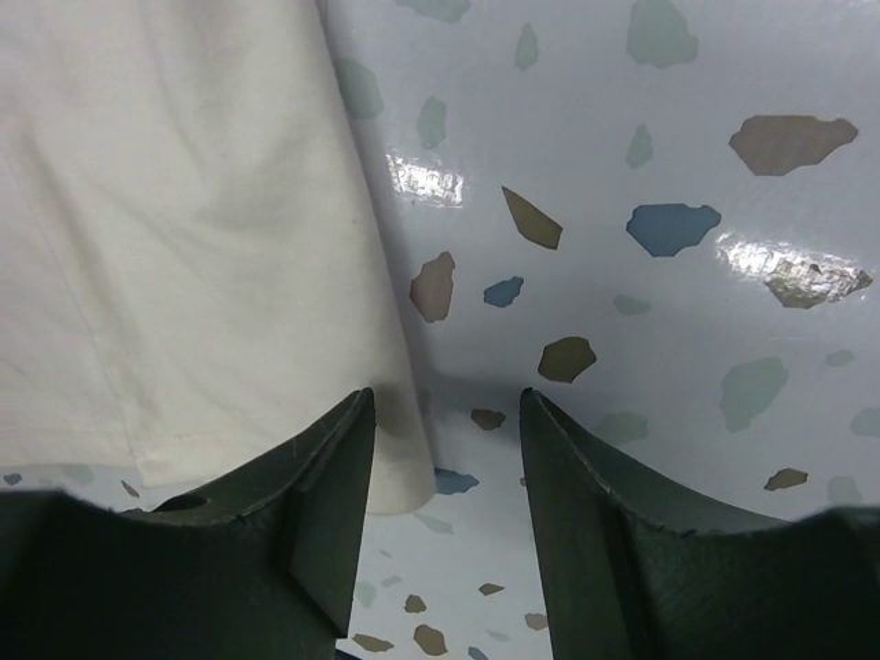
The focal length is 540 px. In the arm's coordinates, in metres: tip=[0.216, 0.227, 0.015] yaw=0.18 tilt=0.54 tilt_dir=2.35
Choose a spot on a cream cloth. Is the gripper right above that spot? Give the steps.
Cream cloth: pixel (197, 289)
Going straight down, the gripper lands at: (455, 388)
Error right in the image ~ -0.086 m
Error up in the image ~ 0.022 m
Image right, in the arm's axes = (cos(yaw), sin(yaw)) = (cos(0.18), sin(0.18)) = (0.984, 0.179)
Image up, in the arm's axes = (-sin(yaw), cos(yaw)) = (-0.179, 0.984)
Move = error right * image right + error up * image up = -0.086 * (0.984, 0.179) + 0.022 * (-0.179, 0.984) = (-0.089, 0.006) m
New position = tip + move = (0.216, 0.227) + (-0.089, 0.006) = (0.127, 0.233) m
Length of the move = sqrt((-0.089)**2 + 0.006**2) = 0.089 m
Lined up (within 0.02 m)? 0.089 >= 0.02, so no
